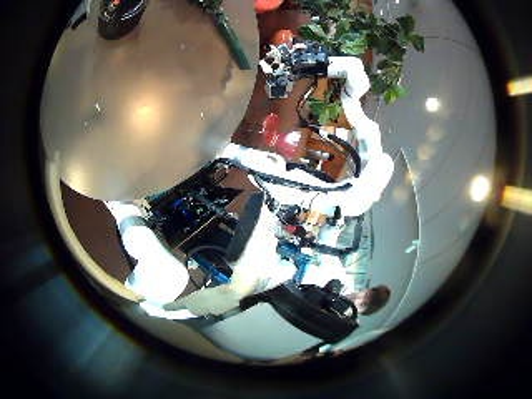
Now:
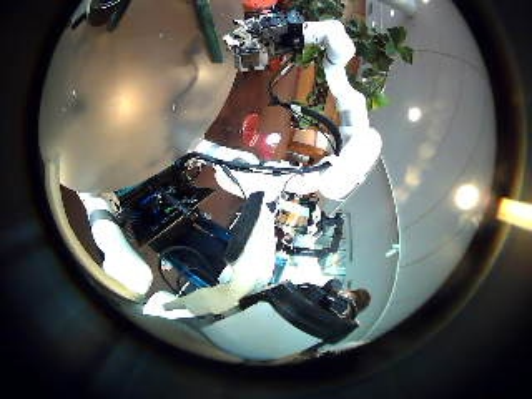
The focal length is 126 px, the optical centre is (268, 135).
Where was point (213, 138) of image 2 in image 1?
[236, 140]
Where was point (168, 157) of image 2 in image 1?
[196, 162]
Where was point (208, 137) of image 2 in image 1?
[233, 139]
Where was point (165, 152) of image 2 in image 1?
[196, 157]
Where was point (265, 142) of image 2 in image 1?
[285, 141]
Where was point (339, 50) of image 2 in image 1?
moved
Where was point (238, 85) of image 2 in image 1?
[255, 87]
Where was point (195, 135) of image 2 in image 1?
[222, 140]
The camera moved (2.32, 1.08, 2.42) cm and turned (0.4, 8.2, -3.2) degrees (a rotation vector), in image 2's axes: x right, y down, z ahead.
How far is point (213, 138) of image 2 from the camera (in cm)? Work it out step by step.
Same point in image 1: (236, 140)
Lens distortion: small
With the camera's turn undone = (236, 140) rotated by (-0.4, -8.2, 3.2) degrees = (216, 139)
Parallax in x = 216 - 213 = 3 px, too small to triangulate
Depth ≈ 162.6 cm
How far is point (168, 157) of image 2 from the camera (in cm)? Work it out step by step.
Same point in image 1: (196, 162)
Lens distortion: too large to triangulate
Depth ≈ 33.6 cm
